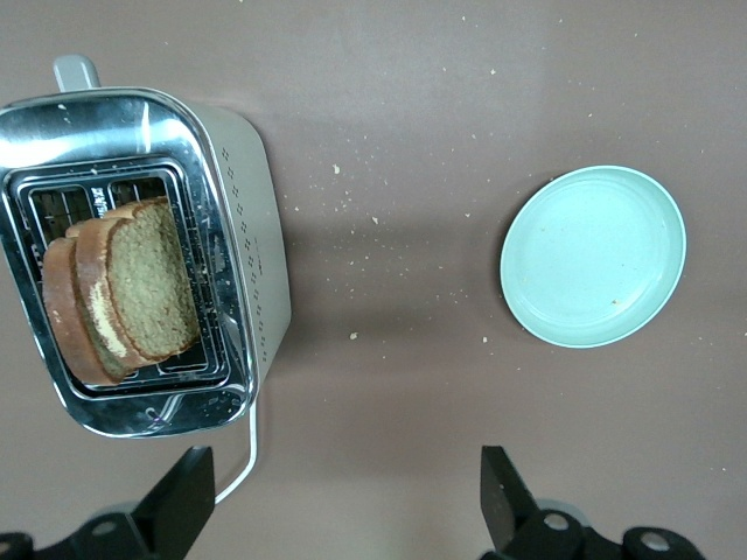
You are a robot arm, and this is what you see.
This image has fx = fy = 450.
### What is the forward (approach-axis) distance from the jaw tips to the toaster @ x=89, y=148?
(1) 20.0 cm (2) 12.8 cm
(2)

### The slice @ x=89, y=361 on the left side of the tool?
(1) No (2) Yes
(2)

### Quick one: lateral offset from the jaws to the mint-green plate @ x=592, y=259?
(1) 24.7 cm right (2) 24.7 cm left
(1)

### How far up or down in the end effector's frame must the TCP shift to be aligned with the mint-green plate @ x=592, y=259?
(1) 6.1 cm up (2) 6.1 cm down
(1)

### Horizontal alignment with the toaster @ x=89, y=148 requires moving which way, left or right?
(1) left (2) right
(1)

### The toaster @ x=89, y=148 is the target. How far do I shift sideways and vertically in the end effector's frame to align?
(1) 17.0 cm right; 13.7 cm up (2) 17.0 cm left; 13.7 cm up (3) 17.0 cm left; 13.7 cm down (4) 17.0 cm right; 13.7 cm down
(2)

